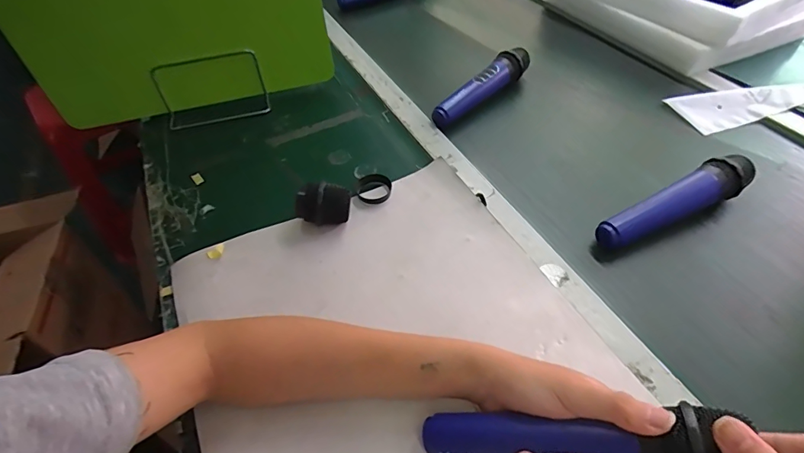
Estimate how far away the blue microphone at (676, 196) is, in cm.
47.6
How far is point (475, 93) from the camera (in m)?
0.62
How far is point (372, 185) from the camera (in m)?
0.53
